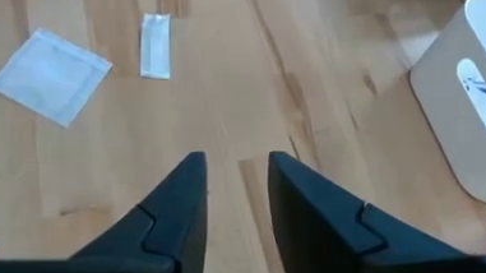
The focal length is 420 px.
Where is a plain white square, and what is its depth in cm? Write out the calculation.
Pixel: (51, 74)
Edge pixels: (12, 55), (89, 95)
Size in pixels = sqrt((89 - 12)^2 + (95 - 55)^2) = 87 px
Actual size: about 6.5 cm
Depth = focal length * actual size / size in pixels = 420 * 6.5 / 87 = 31.4 cm
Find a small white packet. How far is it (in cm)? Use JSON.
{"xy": [153, 69], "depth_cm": 31.4}
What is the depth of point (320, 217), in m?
0.07
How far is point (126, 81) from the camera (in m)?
0.31
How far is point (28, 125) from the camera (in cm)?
27.9
